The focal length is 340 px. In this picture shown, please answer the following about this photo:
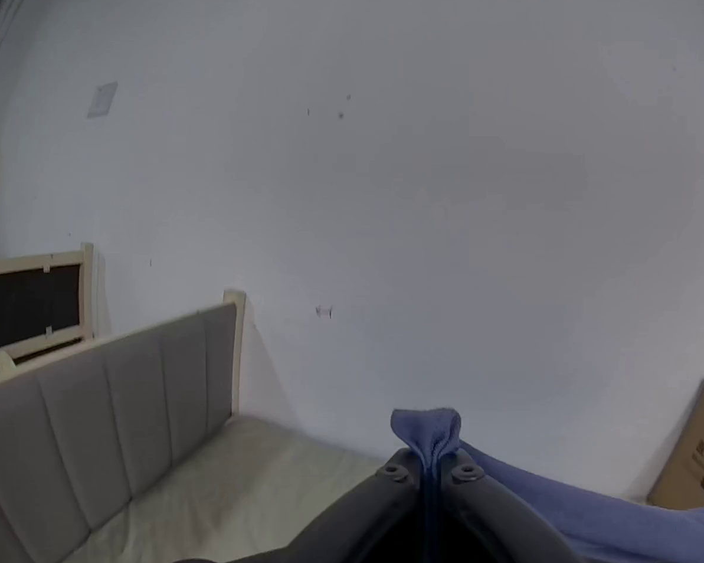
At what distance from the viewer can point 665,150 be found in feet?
2.022

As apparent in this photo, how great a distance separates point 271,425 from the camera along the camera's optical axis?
3.321 feet

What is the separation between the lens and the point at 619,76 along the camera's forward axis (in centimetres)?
63.6

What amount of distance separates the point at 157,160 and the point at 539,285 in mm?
1356

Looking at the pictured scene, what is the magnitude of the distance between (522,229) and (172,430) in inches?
40.61

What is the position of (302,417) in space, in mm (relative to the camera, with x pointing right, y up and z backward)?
(-173, -428, -1017)

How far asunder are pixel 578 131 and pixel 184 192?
4.052 ft

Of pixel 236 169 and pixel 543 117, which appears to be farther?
pixel 236 169

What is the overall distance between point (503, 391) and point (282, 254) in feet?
2.445

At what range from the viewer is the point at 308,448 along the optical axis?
923 mm

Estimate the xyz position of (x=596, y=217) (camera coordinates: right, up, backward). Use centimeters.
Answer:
(63.2, 18.6, -71.1)

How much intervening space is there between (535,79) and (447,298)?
0.670 metres

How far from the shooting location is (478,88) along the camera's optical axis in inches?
30.41

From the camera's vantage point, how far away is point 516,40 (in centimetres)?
72.1

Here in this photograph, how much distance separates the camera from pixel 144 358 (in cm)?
63.4

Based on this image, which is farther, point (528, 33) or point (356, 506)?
point (528, 33)

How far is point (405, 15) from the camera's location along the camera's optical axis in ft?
2.647

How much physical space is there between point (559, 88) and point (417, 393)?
3.164 ft

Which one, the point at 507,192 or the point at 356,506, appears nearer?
the point at 356,506

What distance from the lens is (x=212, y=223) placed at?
104.4 centimetres

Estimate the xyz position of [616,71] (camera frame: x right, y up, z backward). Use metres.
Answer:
(0.715, 0.650, -0.637)
